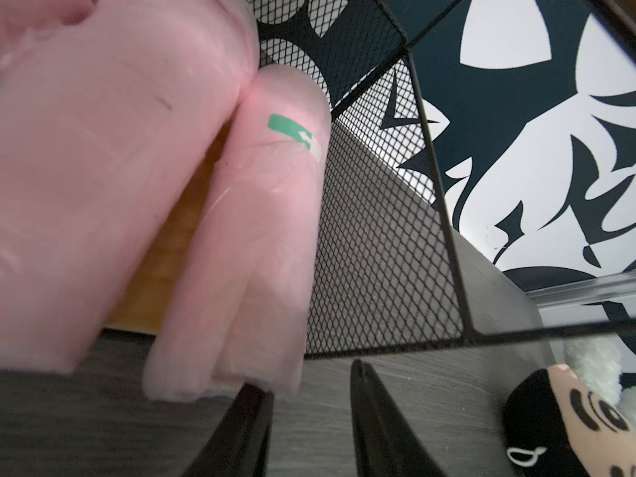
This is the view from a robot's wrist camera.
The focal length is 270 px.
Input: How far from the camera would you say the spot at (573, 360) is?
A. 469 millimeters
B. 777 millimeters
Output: A. 469 millimeters
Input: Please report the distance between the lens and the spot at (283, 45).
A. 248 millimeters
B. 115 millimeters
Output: A. 248 millimeters
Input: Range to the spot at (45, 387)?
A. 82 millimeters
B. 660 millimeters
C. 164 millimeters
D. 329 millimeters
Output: A. 82 millimeters
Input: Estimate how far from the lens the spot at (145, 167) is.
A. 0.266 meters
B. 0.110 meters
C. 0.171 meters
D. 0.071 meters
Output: D. 0.071 meters
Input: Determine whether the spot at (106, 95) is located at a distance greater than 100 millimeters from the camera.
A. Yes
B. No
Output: B. No
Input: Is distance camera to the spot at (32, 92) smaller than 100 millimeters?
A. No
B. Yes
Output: B. Yes
